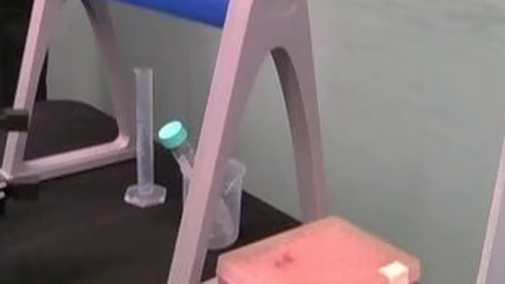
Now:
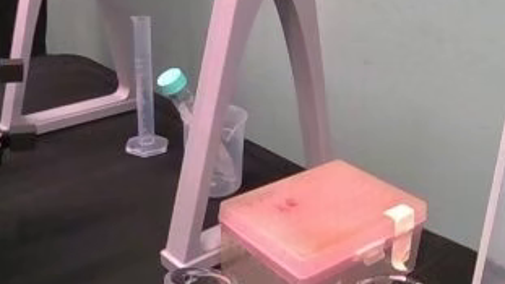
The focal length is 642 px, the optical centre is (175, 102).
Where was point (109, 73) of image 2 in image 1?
[110, 121]
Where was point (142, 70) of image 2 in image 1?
[143, 121]
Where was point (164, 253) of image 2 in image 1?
out of view
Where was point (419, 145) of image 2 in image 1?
[414, 199]
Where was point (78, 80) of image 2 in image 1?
[79, 127]
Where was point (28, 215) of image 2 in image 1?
[27, 263]
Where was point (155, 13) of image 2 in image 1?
[156, 65]
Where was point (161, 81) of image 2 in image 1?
[162, 135]
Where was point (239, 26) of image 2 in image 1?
[240, 86]
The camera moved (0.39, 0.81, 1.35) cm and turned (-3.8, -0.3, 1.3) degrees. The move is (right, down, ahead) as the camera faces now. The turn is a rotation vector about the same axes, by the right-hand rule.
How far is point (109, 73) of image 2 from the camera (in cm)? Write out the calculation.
In image 1: (110, 121)
Lens distortion: small
With the camera's turn undone = (110, 121) rotated by (3.8, 0.3, -1.3) degrees = (113, 80)
Disparity in y = 80 − 73 = 7 px, too small to triangulate
Depth by eye ≈ 82.5 cm
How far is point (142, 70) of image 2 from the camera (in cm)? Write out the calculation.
In image 1: (143, 121)
Lens distortion: small
With the camera's turn undone = (143, 121) rotated by (3.8, 0.3, -1.3) degrees = (146, 79)
Disparity in y = 79 − 70 = 9 px, too small to triangulate
Depth by eye ≈ 60.0 cm
